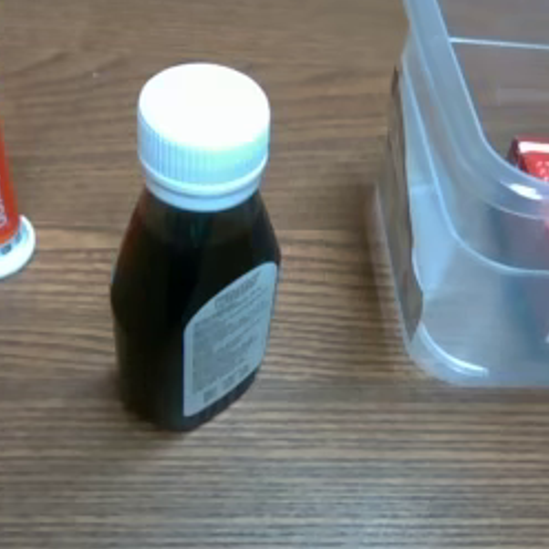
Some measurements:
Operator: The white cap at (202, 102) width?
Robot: 0.03 m
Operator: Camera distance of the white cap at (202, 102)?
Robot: 0.16 m
